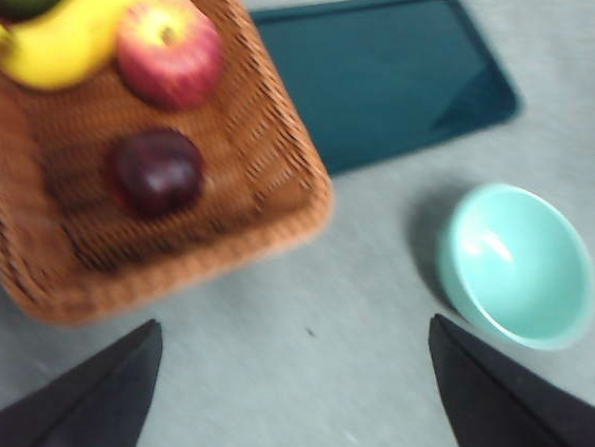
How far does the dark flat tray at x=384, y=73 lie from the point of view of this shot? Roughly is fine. I'd say 45 cm.
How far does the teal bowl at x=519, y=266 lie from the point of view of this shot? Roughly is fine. I'd say 42 cm.
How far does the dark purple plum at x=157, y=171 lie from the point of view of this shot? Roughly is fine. I'd say 28 cm.
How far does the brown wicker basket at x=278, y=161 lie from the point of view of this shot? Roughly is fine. I'd say 34 cm.
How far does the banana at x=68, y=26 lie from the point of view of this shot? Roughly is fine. I'd say 31 cm.
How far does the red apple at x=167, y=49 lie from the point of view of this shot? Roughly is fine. I'd say 30 cm.
